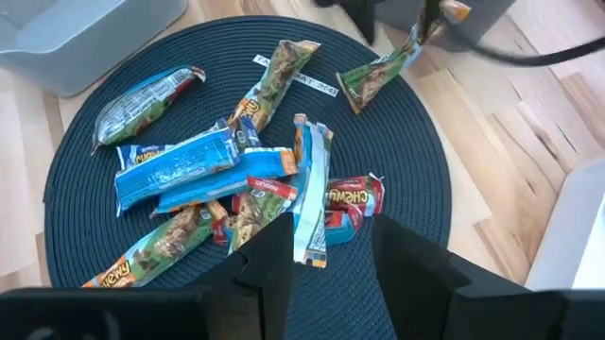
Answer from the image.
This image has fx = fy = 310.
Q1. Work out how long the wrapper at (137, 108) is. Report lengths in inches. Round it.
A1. 5

